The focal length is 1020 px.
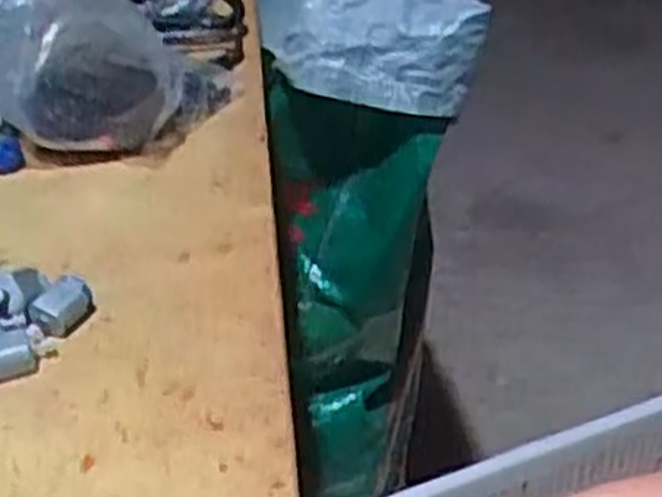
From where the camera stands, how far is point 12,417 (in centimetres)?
43.5

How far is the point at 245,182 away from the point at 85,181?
0.301 ft

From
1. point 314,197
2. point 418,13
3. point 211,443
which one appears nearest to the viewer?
point 211,443

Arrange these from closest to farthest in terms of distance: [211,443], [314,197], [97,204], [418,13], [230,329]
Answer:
[211,443]
[230,329]
[97,204]
[418,13]
[314,197]

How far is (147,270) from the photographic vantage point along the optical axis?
0.52m

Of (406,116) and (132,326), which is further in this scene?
(406,116)

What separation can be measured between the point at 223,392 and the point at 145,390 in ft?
0.12

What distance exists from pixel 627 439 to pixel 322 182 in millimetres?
468

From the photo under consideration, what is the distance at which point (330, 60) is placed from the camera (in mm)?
724

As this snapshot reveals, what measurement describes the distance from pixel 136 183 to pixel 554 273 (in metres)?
1.25

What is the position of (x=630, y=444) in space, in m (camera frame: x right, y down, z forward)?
(0.317, 0.207, 1.042)

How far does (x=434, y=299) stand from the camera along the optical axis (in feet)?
5.31

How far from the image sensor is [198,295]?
0.49 m

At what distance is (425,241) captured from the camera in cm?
107.2

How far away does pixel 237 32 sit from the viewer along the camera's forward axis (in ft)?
2.37

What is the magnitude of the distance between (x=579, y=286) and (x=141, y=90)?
3.999 feet

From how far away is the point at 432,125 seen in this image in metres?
0.74

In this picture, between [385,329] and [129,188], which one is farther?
[385,329]

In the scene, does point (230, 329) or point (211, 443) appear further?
point (230, 329)

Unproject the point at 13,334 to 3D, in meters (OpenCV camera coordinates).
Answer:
(-0.139, 0.039, 0.456)

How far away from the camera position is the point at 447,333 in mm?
1554

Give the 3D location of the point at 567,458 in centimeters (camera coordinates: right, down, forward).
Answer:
(24.0, 21.2, 100.2)

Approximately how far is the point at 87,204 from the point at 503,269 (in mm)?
1246
